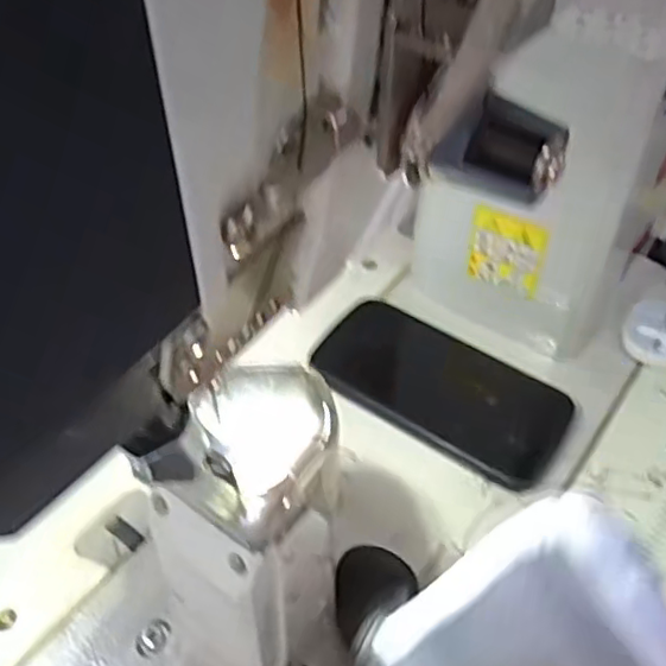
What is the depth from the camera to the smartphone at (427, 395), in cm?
47.7
